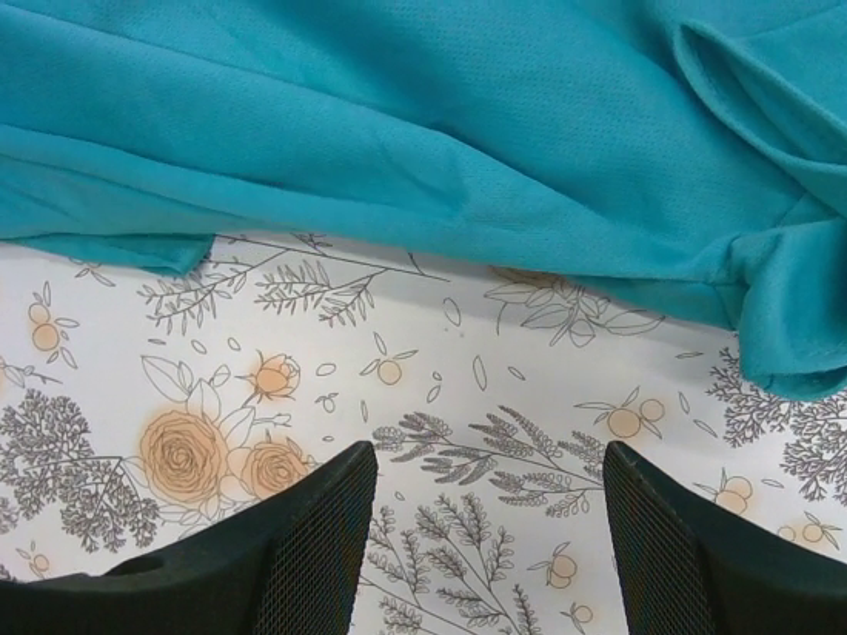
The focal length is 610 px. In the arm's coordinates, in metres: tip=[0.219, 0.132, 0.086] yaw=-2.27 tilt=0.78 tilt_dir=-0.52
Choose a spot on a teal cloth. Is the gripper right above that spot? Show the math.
Teal cloth: at (696, 157)
Going straight down, the gripper lands at: (524, 406)
Error right in the picture ≈ 0.055 m
Error up in the picture ≈ 0.081 m
Picture right, in the arm's axes = (cos(yaw), sin(yaw)) = (cos(-2.27), sin(-2.27)) = (-0.644, -0.765)
Picture up, in the arm's axes = (-sin(yaw), cos(yaw)) = (0.765, -0.644)
Move = error right * picture right + error up * picture up = 0.055 * (-0.644, -0.765) + 0.081 * (0.765, -0.644) = (0.027, -0.094) m
New position = tip + move = (0.219, 0.132) + (0.027, -0.094) = (0.246, 0.038) m
Distance to move = sqrt(0.027^2 + (-0.094)^2) = 0.098 m
Lined up (within 0.02 m)? 0.098 >= 0.02, so no
